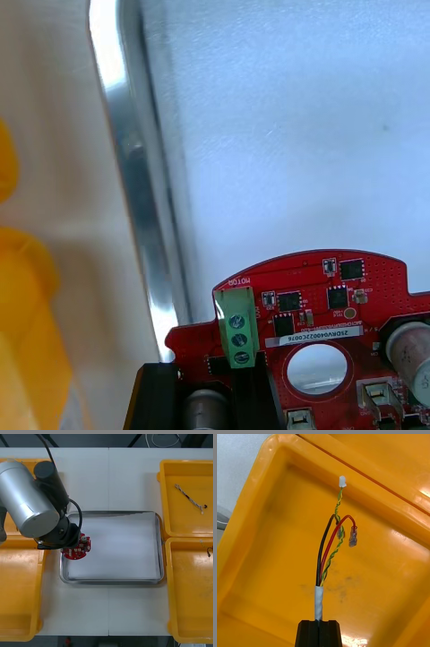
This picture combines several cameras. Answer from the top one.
Q1. Check whether the distance from the camera to the surface at <25, 248> is below 8in.
A1. Yes.

Q2. Determine the additional camera distance of the surface at <49, 257> over the round red circuit board at <313, 329>. (in inches)
A2. 2.8in.

Q3. Identify whichever of the surface at <105, 101> and the surface at <344, 279> lies farther from the camera.
A3. The surface at <105, 101>.

Q4. So how far away from us is the surface at <48, 272> in this picture? (in inches)
A4. 6.8in.

Q5. Camera-to-surface at <98, 351> range? (in inches)
A5. 8.1in.

